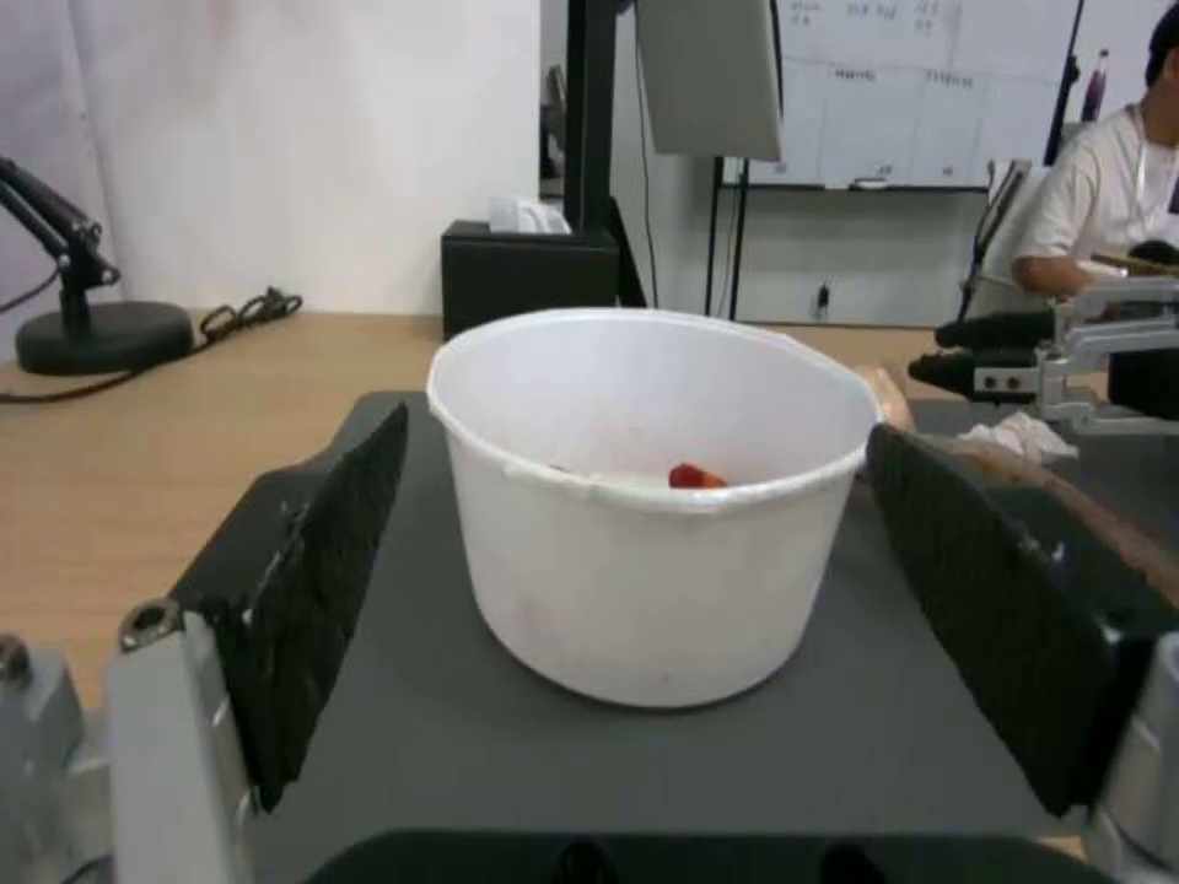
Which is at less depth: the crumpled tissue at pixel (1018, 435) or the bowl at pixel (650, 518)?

the bowl

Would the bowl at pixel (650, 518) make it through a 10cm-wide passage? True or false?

false

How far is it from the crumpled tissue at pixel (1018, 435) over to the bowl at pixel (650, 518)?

0.387m

